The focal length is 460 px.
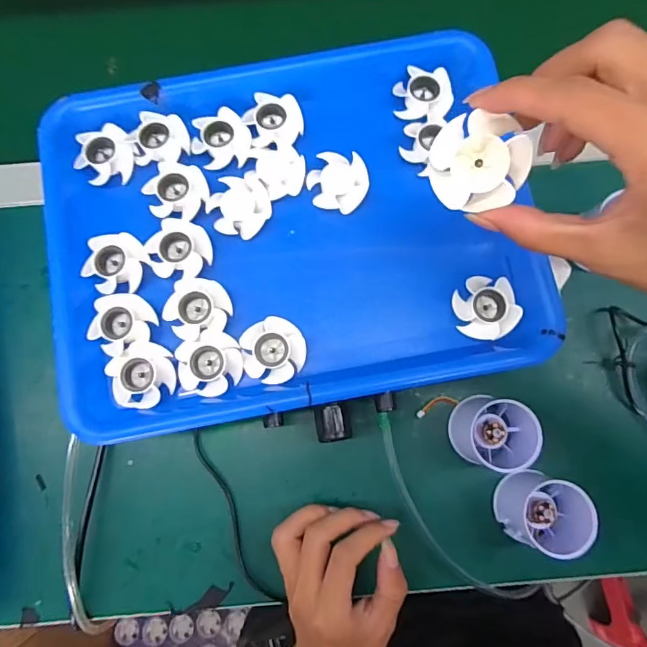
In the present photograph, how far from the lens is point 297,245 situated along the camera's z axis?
342mm

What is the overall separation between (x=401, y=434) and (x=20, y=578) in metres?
0.32

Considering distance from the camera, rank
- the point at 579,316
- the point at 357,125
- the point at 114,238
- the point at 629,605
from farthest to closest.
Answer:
the point at 629,605, the point at 579,316, the point at 357,125, the point at 114,238

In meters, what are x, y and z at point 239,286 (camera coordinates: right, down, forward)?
(-0.061, -0.027, 0.333)

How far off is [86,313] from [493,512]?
0.35 m

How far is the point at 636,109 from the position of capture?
158mm

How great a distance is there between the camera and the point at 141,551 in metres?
0.37

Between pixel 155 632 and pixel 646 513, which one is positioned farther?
pixel 155 632

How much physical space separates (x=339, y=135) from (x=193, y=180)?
0.12 metres

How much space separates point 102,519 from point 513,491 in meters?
0.33

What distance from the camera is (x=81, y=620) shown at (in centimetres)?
35.2

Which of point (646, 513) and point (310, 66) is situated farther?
point (646, 513)

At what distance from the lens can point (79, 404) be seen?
30.0 cm

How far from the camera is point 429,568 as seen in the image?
0.36 metres

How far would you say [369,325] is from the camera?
332mm

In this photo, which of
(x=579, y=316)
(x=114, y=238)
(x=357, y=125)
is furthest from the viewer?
(x=579, y=316)

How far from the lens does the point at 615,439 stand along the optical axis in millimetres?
385

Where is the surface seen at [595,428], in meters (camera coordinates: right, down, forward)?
(0.230, 0.088, 0.387)

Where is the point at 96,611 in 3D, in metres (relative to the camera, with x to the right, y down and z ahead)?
(-0.178, 0.226, 0.359)

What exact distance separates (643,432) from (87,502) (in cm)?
45.3

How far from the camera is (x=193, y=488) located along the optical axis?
0.37 metres

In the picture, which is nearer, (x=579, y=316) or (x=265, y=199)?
(x=265, y=199)

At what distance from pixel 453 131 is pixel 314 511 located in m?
0.26
